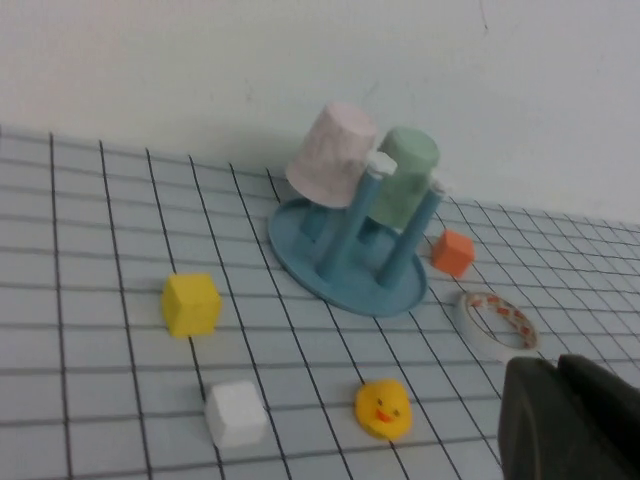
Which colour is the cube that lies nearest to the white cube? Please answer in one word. Yellow
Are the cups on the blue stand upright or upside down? The cups on the stand are upside down, tilted over its posts.
Given the spot at pixel column 611, row 286 and the spot at pixel column 145, row 168, return the one closer to the camera. Tell me briefly. It's the spot at pixel column 145, row 168.
Which of the spot at pixel column 170, row 426 and the spot at pixel column 489, row 209 is at the greater distance from the camera? Tell me briefly. the spot at pixel column 489, row 209
Which sits in front relative to the camera, the spot at pixel column 543, row 219 or the green cup at column 405, row 185? Tell me briefly. Looks like the green cup at column 405, row 185.
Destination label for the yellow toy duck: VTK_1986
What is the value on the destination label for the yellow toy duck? The destination label for the yellow toy duck reads VTK_1986.
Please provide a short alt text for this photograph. A blue rack holding two cups stands on a tiled surface among small cubes, a yellow toy duck and a round white container.
